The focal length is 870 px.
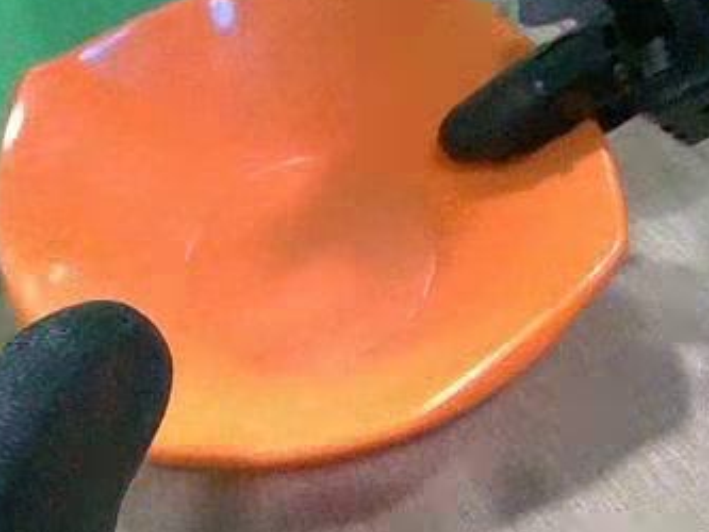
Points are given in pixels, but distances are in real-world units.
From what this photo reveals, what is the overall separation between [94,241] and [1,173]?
39mm

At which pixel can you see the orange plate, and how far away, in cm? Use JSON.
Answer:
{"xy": [290, 209], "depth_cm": 34.8}

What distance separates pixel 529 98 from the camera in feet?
0.927

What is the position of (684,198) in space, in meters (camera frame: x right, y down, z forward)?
(0.132, -0.027, 0.345)

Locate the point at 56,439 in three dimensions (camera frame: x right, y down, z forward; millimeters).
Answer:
(-25, 14, 72)

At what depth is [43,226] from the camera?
0.302 meters

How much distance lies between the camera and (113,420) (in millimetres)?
85

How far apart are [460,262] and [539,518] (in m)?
0.095

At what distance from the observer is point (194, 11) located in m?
0.346

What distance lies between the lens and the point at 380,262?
32.0 centimetres

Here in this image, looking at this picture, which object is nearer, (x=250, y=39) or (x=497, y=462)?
(x=497, y=462)

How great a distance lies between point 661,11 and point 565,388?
4.62 inches

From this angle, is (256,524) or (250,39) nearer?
(256,524)

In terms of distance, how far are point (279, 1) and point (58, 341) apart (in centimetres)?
28.8

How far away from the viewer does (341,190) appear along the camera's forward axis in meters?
0.349

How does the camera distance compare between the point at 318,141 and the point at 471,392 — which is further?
the point at 318,141

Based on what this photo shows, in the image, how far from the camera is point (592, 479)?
0.249m

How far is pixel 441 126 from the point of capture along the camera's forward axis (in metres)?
0.321
